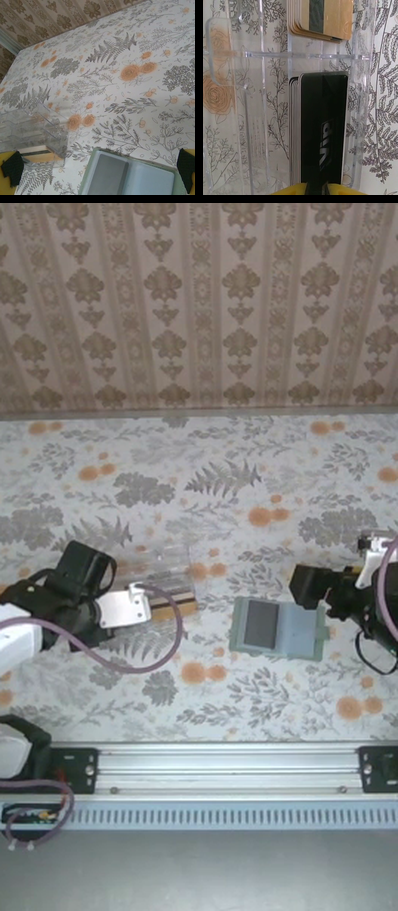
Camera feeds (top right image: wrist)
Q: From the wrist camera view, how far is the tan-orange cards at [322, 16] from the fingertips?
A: Roughly 83 millimetres.
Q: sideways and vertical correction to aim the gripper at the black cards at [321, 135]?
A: 2 millimetres right, 16 millimetres up.
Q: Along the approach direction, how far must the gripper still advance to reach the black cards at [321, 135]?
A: Roughly 26 millimetres.
